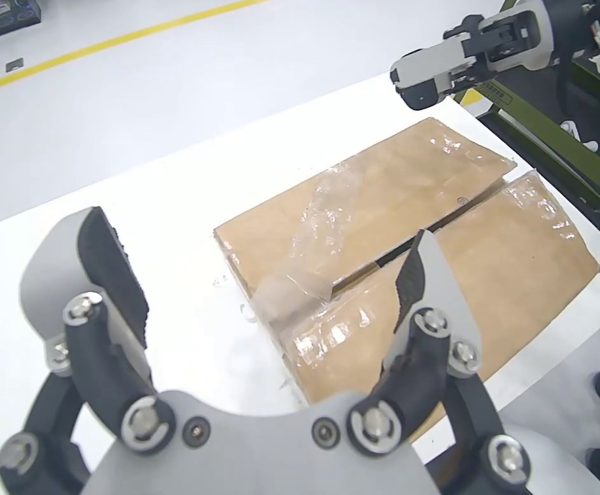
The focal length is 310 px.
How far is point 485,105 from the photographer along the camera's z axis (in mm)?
1508

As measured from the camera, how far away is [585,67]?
3.076 feet

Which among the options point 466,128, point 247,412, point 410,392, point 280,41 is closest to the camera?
point 410,392

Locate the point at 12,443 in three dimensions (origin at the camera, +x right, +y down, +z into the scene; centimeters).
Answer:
(-6.4, 4.5, 6.1)

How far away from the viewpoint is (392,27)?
1.817 metres

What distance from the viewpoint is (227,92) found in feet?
4.919

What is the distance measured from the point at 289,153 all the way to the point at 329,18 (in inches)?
72.72

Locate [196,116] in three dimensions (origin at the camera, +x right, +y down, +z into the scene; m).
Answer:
(-0.509, -0.653, 1.413)

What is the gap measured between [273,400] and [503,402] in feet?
0.940

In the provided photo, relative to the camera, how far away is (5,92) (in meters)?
1.430

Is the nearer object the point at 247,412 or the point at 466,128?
the point at 247,412

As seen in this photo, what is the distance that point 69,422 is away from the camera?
0.240ft

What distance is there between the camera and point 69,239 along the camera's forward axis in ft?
0.252

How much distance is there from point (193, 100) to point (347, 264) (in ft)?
4.999

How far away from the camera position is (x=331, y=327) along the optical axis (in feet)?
0.882

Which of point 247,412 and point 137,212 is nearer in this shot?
point 247,412

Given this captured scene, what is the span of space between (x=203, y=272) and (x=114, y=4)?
8.482ft

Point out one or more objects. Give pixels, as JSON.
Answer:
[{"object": "box", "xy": [441, 237]}]
